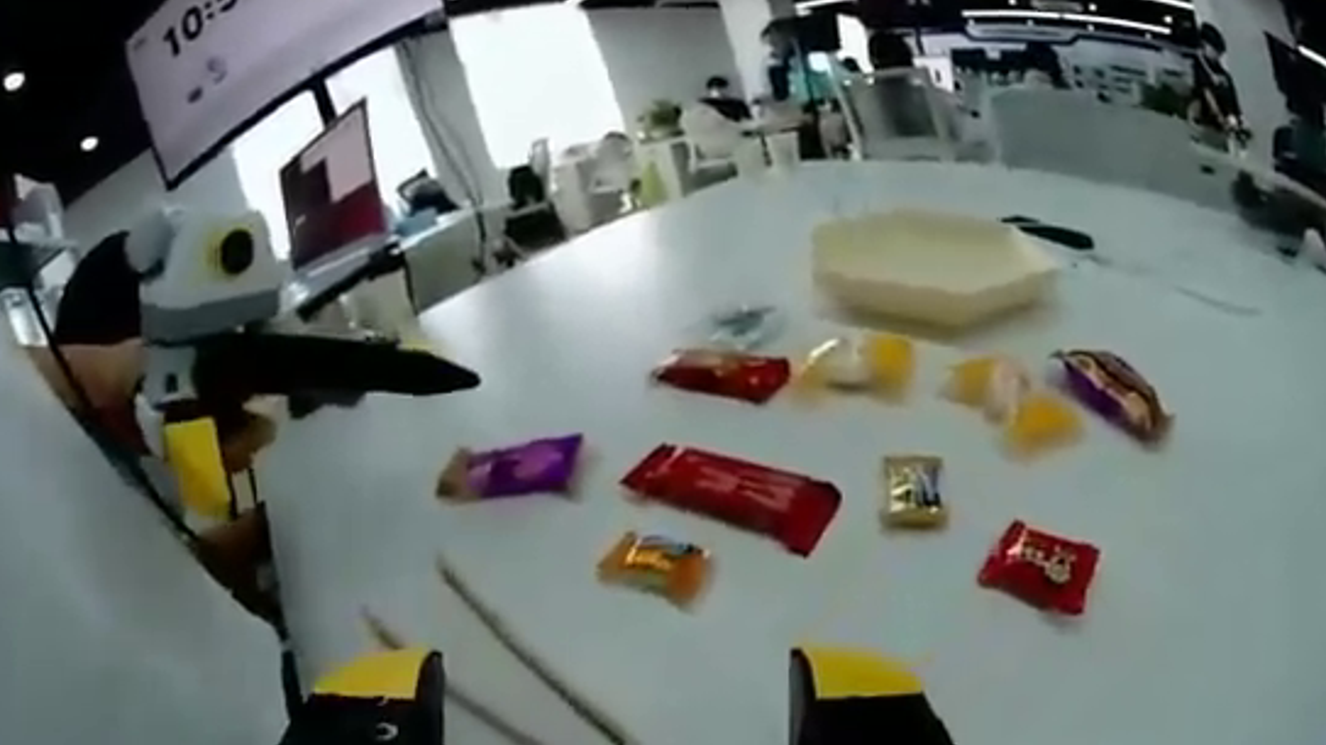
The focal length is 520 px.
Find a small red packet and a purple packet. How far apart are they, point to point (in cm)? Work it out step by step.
Small red packet: at (768, 501), depth ≈ 20.0 cm
Purple packet: at (536, 467), depth ≈ 26.5 cm
Gap in the image plane ≈ 10.3 cm
Depth gap = 26.5 − 20.0 = 6.5 cm
Distance = √(gap in the image plane² + depth gap²) = √(10.3² + 6.5²) = 12.2 cm
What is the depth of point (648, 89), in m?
4.94
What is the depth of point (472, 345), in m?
0.50
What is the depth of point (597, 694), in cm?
15.9
